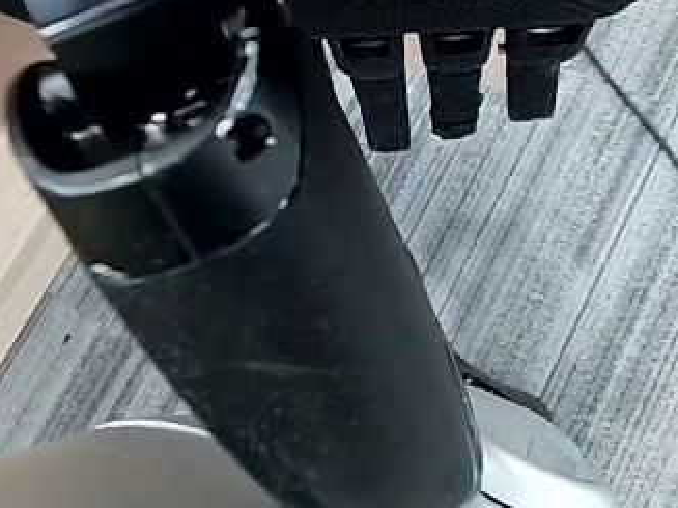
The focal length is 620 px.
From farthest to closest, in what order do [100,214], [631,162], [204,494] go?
[631,162], [204,494], [100,214]

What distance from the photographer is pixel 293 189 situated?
7.5 cm

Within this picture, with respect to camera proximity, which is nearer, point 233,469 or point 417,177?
point 233,469

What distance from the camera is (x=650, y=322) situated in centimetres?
52.7

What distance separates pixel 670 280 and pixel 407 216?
0.241m

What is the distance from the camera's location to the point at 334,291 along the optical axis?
0.085 meters

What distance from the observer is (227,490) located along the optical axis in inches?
6.10

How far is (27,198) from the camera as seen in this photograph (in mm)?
642

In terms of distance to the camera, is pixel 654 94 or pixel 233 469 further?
pixel 654 94

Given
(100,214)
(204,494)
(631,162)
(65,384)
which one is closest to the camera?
(100,214)

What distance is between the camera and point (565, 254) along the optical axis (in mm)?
555

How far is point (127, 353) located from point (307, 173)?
63.7 centimetres

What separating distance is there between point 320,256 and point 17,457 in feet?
0.331

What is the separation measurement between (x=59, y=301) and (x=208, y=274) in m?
0.682

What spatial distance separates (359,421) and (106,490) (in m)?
0.064

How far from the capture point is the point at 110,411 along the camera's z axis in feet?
2.178

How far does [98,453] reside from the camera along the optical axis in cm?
14.9

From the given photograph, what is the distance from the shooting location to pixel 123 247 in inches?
2.83

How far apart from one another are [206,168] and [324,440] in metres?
0.054

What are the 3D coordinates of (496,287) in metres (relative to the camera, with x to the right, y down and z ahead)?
(0.145, 0.030, 0.569)

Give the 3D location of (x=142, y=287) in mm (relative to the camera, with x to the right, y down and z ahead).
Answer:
(-23, 4, 76)

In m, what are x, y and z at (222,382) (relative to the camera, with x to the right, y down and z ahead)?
(-0.016, 0.017, 0.091)

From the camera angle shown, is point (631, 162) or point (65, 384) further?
point (65, 384)
